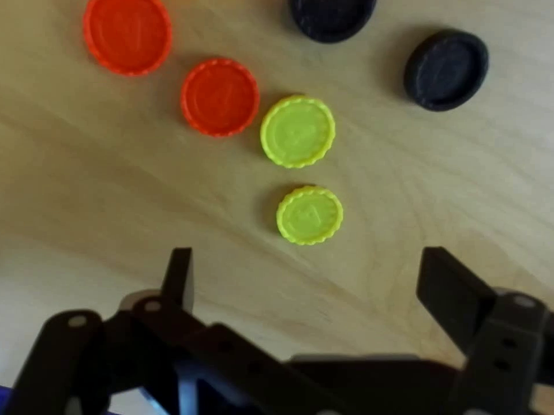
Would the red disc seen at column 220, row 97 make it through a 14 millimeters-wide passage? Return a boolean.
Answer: false
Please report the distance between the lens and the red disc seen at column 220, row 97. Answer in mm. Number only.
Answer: 172
